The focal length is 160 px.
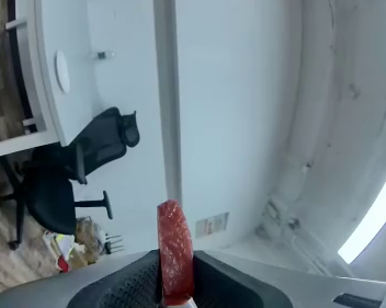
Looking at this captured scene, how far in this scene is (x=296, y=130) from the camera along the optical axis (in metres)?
2.139

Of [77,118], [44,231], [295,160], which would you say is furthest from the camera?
[295,160]

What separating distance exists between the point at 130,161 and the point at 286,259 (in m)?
2.984

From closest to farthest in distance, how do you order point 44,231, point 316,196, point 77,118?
point 77,118 < point 44,231 < point 316,196

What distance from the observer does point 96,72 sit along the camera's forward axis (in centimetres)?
125.6

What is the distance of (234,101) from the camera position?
68.90 inches

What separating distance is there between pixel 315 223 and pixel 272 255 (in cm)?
109.2

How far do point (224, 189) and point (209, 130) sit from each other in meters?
0.883

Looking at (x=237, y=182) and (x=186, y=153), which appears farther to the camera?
(x=237, y=182)

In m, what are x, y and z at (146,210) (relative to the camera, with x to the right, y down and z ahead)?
(-0.611, 0.741, 2.046)

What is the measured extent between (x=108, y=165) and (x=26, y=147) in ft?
3.888

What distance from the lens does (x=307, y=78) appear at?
1837mm

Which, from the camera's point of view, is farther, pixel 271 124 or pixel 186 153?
pixel 271 124

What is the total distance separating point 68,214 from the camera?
0.900 metres

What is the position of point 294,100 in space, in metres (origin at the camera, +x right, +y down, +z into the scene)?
(1.359, -0.733, 2.057)

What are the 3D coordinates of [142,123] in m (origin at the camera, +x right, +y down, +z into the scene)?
(-0.504, -0.315, 1.601)

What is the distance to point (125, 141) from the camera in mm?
1368

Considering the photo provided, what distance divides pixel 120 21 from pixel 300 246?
3.602 metres

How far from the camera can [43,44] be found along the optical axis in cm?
37.5

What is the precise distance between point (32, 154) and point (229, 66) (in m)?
1.787

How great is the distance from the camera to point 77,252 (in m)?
1.343

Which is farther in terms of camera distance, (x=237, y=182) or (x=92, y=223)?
(x=237, y=182)

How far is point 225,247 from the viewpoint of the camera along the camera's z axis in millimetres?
2952
